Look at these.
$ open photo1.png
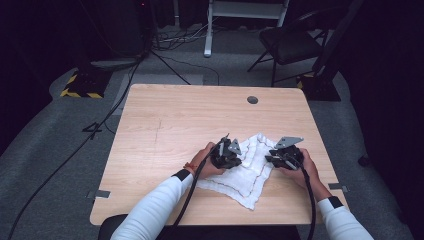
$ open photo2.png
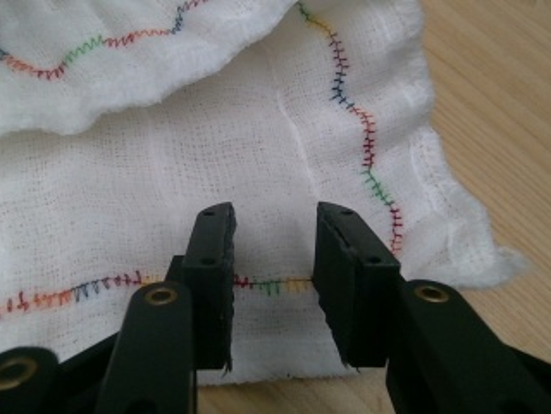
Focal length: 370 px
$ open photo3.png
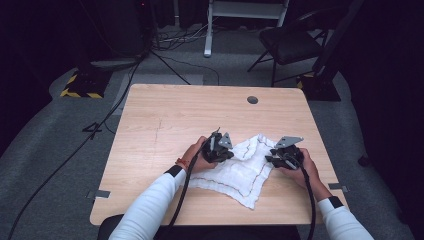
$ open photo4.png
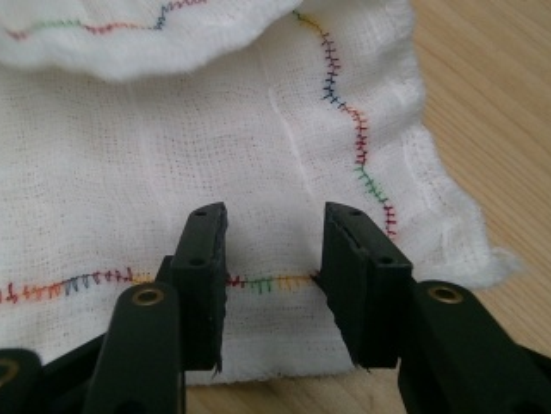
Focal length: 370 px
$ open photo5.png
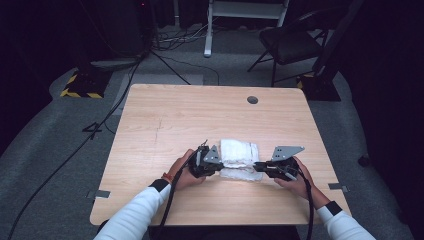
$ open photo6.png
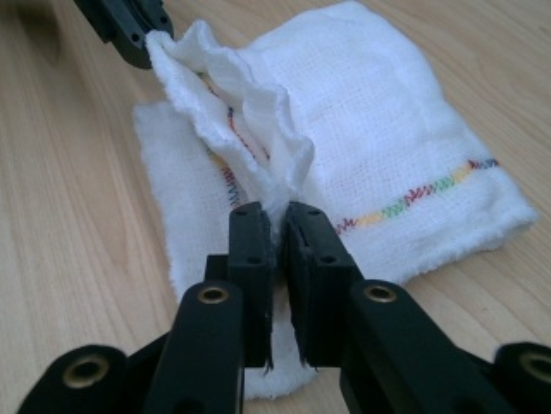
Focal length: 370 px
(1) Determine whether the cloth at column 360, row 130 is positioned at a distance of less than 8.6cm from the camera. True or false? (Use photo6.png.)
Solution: False.
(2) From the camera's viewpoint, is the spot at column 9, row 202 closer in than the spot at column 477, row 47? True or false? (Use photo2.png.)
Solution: True.
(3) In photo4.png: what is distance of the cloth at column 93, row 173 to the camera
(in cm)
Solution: 9.4
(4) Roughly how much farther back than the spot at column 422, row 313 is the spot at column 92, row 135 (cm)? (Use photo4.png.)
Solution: 3.3
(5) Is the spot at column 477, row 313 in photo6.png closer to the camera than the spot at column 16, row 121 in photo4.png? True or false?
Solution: False.
